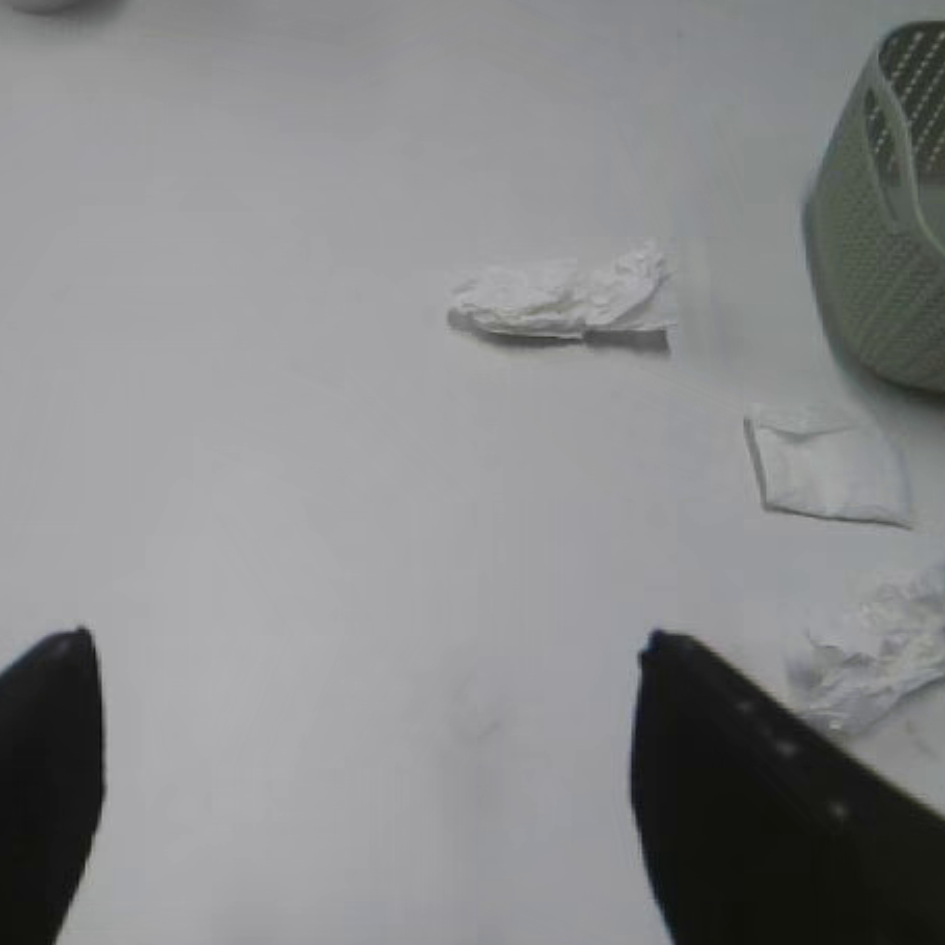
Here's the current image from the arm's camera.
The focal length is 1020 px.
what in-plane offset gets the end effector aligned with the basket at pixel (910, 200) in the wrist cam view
21.4 cm to the right and 1.9 cm up, roughly.

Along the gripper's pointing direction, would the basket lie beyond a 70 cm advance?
Nope

